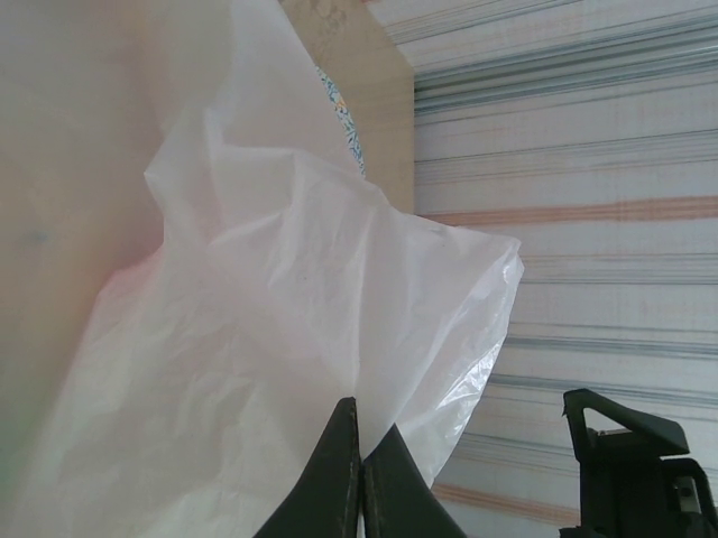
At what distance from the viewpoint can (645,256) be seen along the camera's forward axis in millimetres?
693

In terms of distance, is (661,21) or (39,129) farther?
(661,21)

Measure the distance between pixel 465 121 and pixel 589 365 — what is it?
1.593 ft

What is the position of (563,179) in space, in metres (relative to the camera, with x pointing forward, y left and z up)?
(0.746, -0.359, 0.148)

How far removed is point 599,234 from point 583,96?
234 mm

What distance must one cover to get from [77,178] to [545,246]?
709mm

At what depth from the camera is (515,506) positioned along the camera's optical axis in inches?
30.56

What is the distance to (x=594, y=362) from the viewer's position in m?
0.723

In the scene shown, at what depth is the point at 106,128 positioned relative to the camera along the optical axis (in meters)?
0.263

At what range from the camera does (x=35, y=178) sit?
22.6cm

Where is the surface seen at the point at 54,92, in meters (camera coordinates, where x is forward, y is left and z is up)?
(0.235, 0.163, 0.094)

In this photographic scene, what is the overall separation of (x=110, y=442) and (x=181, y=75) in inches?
9.11

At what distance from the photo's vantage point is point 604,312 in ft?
2.356

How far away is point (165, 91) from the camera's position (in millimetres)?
292

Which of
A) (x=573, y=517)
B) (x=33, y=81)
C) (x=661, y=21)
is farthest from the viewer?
(x=573, y=517)

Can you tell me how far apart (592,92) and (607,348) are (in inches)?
16.76

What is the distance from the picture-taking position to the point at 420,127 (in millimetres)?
858

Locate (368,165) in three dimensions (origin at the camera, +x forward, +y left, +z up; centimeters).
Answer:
(61.2, -2.0, 14.1)

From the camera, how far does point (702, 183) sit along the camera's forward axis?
662mm

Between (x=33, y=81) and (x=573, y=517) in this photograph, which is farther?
(x=573, y=517)

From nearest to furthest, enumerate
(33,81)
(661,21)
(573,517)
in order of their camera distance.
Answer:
(33,81) → (661,21) → (573,517)

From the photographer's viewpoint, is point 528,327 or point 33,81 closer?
point 33,81

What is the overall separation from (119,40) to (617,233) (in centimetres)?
73.2
